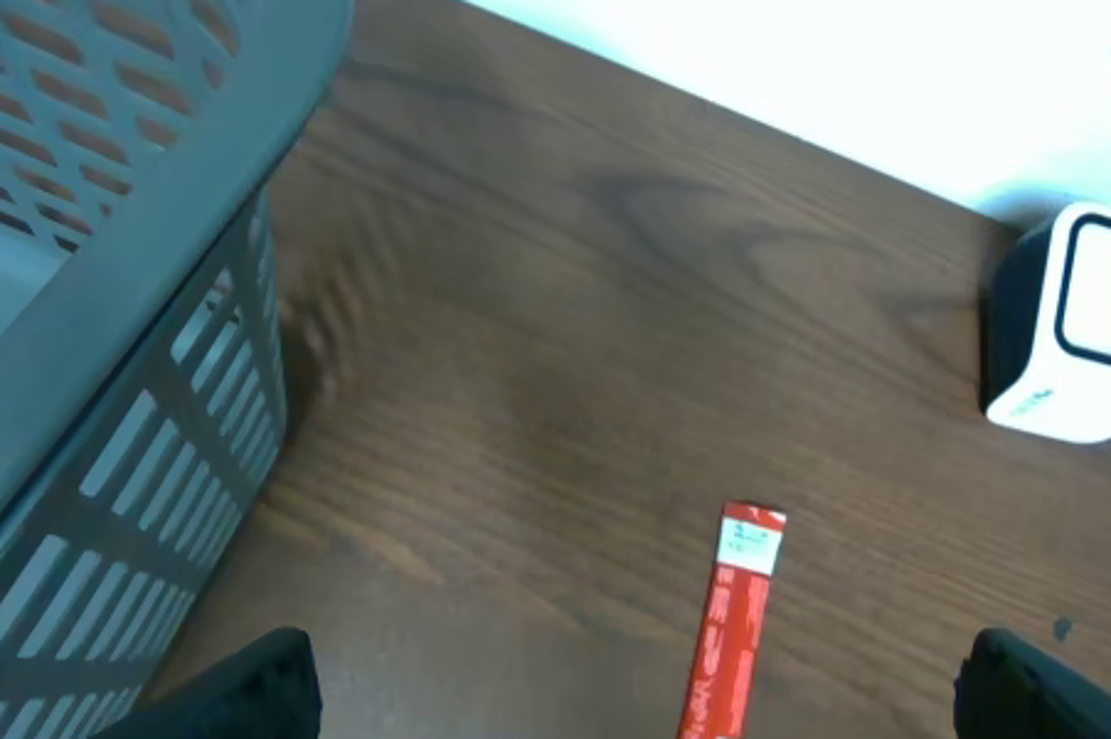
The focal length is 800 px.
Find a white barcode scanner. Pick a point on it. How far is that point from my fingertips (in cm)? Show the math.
Where the fingertips would meet: at (630, 670), depth ≈ 9.5 cm
White barcode scanner: at (1082, 304), depth ≈ 45.3 cm
Ahead = object depth - fingertip depth = 45.3 - 9.5 = 35.8 cm
Right of the fingertips ≈ 25.4 cm
Down from the fingertips ≈ -8.1 cm
Distance = sqrt(ahead^2 + right^2 + down^2) = sqrt(35.8^2 + 25.4^2 + (-8.1)^2) = 44.6 cm
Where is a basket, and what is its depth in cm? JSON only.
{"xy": [84, 80], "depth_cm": 24.8}
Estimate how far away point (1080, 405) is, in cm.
46.5
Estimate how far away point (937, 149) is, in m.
0.53
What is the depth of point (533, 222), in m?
0.47
